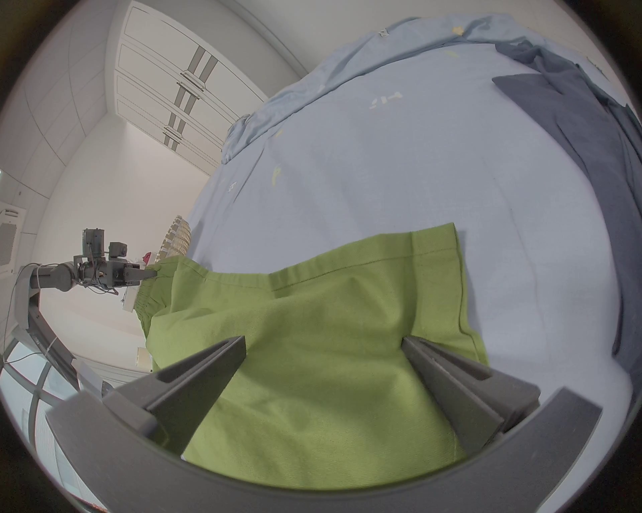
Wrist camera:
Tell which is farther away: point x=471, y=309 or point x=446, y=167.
point x=446, y=167
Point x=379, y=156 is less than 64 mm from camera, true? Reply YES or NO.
NO
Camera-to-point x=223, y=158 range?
approximately 771 mm
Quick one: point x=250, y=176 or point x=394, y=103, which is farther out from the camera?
point x=250, y=176
